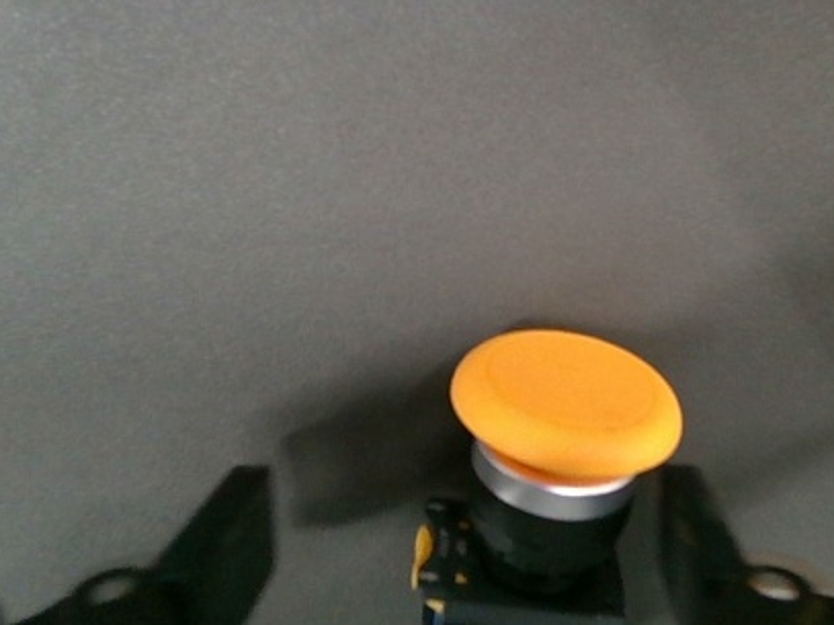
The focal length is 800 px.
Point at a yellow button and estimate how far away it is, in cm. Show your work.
Position in the image: (566, 404)
Endpoints: (460, 364), (675, 445)
Size in the image = sqrt((675 - 460)^2 + (445 - 364)^2) = 230 px
True size ≈ 3.9 cm
Depth = focal length * true size / size in the image = 800 * 3.9 / 230 = 13.6 cm
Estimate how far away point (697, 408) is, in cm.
15.8
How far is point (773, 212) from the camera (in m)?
0.147
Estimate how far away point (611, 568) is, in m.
0.146
